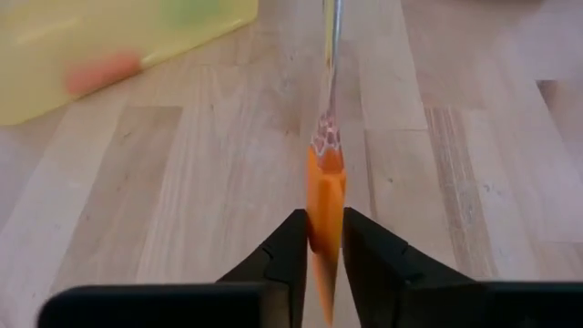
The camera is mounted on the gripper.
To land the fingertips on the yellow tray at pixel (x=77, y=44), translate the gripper 177 millimeters to the left, 68 millimeters up and 146 millimeters forward.
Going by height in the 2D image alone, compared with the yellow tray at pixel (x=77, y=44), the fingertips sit lower.
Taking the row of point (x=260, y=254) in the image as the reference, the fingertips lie above it.
